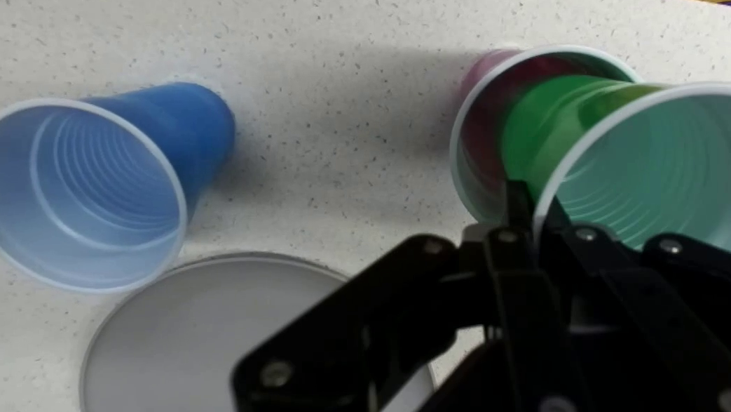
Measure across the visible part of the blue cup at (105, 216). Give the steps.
Real size: about 9.2 cm
Opposite edges: (105, 97), (105, 292)
Apparent size = 292 - 97 = 195 px
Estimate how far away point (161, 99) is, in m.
0.262
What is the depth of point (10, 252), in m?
0.231
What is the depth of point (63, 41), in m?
0.313
